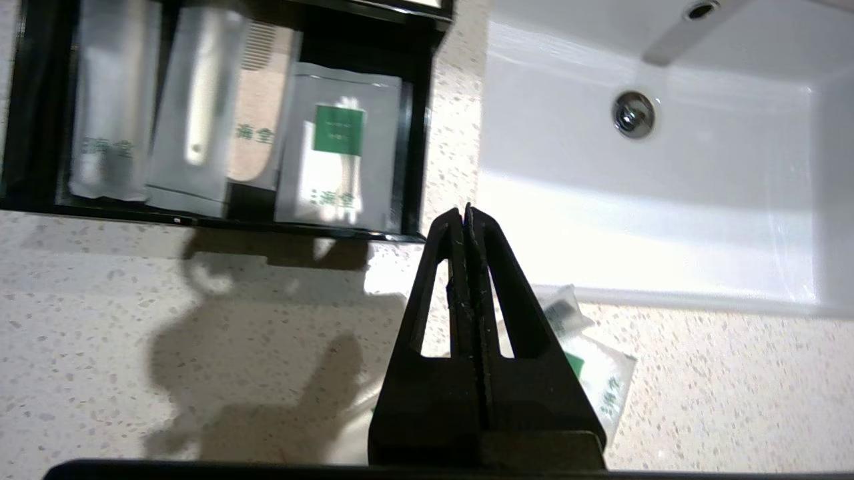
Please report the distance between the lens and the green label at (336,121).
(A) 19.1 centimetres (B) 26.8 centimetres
B
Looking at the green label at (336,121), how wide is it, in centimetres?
2.8 centimetres
